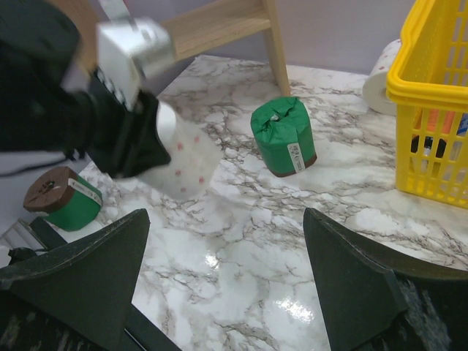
- Quick check: width of the green roll seen at (280, 123) (inches)? No need to be exact. Say it as you would aloud.
- Four inches.
- Report the depth value at the yellow basket. Measure in inches. No need to be exact. Say it as you would aloud.
- Nineteen inches.
- Estimate the physical length of the green roll seen at (280, 123) from the picture. Measure in inches. No need to be exact. Say it as you would aloud.
- Six inches.
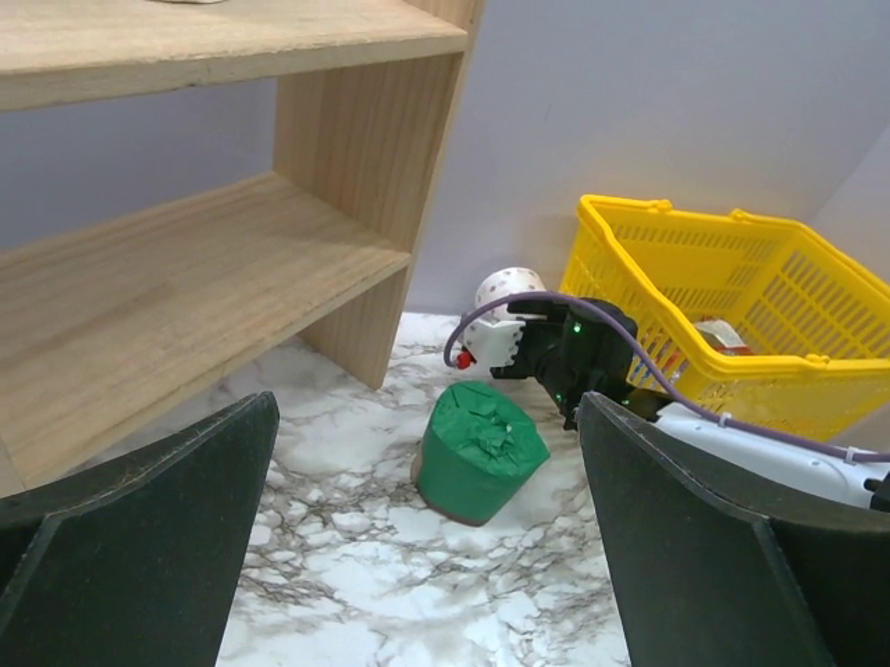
- Report the depth value at the green roll. Measure in inches. No need to be exact. Say it as you would aloud.
- Twenty-one inches.
